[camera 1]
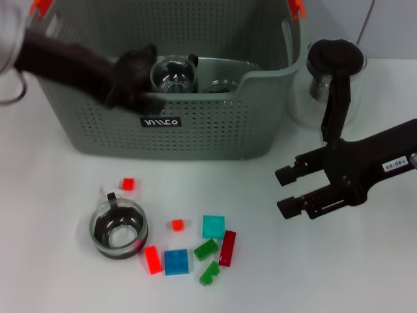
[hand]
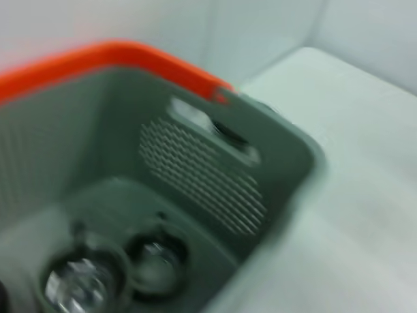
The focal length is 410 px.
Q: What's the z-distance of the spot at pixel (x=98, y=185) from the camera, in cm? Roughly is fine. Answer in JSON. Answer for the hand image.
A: {"estimate_cm": 52}
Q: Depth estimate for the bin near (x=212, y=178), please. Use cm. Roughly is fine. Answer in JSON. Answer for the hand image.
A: {"estimate_cm": 45}
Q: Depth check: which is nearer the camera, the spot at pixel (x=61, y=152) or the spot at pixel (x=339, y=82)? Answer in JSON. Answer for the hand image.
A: {"estimate": "spot at pixel (x=61, y=152)"}
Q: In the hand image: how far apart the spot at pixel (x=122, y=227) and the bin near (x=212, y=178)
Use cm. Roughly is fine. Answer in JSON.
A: {"estimate_cm": 12}
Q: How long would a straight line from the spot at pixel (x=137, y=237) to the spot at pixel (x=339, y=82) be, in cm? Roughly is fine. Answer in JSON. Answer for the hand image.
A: {"estimate_cm": 53}
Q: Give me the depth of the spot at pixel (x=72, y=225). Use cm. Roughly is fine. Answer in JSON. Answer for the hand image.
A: {"estimate_cm": 47}
